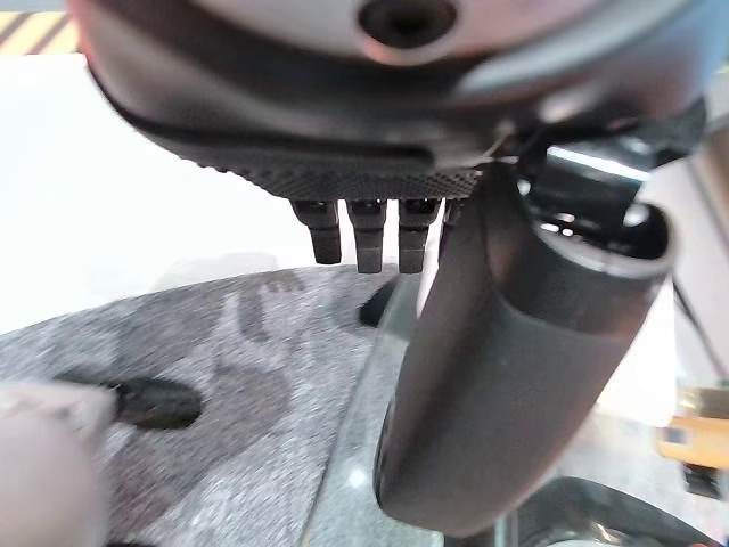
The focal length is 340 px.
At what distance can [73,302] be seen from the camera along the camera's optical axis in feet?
1.621

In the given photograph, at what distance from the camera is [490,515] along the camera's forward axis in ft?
0.297

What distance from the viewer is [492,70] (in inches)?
1.70

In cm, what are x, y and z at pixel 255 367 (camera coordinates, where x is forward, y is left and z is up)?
(60.3, 22.5, -13.5)

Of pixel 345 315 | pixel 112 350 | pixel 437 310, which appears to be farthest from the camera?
pixel 345 315

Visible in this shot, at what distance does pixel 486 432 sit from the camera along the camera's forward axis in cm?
7.2

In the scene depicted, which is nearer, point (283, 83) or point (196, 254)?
point (283, 83)

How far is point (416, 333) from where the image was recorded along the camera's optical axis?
85 millimetres

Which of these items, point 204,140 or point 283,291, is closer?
point 204,140

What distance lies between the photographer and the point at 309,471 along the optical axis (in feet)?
2.060

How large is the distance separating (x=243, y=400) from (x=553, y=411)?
610mm

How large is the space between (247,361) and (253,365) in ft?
0.038

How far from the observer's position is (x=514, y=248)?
2.10 inches

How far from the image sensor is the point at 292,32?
0.133ft

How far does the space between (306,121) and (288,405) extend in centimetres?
64.1

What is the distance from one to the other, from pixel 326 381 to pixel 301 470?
6.22 inches

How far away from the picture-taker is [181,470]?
52.6cm

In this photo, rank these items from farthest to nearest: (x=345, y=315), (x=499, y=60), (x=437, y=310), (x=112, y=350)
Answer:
(x=345, y=315) → (x=112, y=350) → (x=437, y=310) → (x=499, y=60)

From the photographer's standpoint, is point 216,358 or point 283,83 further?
point 216,358

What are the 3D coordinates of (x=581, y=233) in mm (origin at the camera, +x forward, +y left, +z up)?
(55, -31, 9)

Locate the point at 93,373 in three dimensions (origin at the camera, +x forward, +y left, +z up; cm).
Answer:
(50.5, 42.7, -12.1)

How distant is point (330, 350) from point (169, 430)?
28.6cm

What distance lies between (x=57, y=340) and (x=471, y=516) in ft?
2.044
